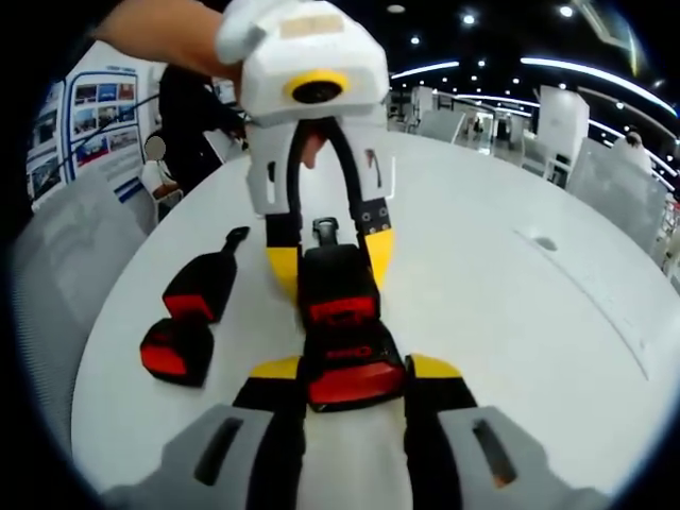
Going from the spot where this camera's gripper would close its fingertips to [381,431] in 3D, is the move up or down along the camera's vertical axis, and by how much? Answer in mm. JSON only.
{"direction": "down", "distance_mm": 27}

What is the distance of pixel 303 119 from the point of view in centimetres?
10.9

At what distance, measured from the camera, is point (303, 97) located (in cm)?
7.2

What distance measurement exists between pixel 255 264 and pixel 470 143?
5.937 metres

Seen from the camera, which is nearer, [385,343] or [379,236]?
[385,343]

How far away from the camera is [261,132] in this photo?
0.108 metres

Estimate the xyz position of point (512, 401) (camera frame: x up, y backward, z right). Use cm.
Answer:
(-8.6, -8.7, 10.0)

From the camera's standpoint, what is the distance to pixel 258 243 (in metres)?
0.240

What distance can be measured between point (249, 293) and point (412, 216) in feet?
0.710

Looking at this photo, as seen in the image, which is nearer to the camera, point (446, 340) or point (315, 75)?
point (315, 75)

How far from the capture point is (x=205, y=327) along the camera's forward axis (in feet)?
0.412

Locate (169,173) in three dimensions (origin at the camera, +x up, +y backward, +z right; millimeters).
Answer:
(502, -925, -1048)

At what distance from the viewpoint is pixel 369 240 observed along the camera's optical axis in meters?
0.151

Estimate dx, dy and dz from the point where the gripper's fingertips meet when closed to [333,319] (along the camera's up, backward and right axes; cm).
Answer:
(2.6, -0.5, -1.3)

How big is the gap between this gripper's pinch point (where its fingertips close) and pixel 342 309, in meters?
0.033

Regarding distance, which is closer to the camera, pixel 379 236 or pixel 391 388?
pixel 391 388

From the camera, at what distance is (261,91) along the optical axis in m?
0.065

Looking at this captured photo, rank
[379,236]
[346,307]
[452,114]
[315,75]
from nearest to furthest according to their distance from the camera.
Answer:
[315,75] < [346,307] < [379,236] < [452,114]

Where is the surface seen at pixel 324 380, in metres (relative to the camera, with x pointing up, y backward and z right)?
(-0.057, -0.093, -0.011)

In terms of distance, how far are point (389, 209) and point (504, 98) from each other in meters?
6.312

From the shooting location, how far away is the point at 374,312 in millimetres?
133

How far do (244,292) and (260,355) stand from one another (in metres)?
0.067

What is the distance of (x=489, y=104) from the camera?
12.541 ft

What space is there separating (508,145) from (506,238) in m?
5.846

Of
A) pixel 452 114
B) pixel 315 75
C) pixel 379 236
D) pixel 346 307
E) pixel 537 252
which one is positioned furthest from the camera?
pixel 452 114

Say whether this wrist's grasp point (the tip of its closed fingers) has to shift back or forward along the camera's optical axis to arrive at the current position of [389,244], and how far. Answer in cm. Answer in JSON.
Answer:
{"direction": "forward", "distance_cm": 2.9}

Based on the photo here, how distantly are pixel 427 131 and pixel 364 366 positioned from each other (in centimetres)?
163.3
